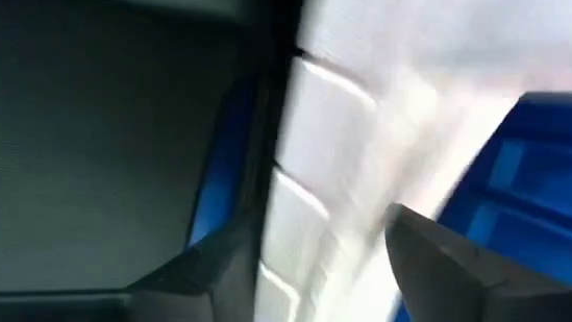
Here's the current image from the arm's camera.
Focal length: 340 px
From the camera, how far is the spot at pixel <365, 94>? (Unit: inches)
about 4 in
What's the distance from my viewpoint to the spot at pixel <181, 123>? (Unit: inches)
about 5 in
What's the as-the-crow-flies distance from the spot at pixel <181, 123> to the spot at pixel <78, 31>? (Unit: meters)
about 0.04 m
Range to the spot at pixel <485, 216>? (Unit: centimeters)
about 16 cm
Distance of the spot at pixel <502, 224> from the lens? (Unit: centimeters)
about 15 cm
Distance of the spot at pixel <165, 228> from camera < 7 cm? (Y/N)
N
